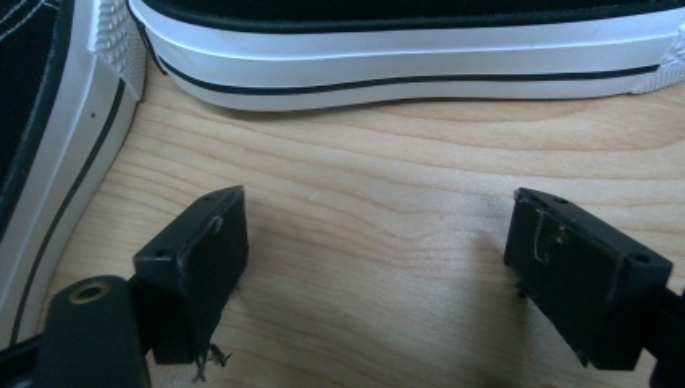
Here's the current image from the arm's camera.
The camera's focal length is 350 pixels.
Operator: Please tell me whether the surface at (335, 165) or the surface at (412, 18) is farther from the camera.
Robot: the surface at (335, 165)
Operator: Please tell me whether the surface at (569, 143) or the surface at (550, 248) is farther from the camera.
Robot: the surface at (569, 143)
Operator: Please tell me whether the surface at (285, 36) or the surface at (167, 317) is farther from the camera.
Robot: the surface at (285, 36)
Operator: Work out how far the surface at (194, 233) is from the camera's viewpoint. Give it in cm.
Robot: 6.7 centimetres
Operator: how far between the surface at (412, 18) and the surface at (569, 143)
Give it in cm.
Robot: 7.3 centimetres
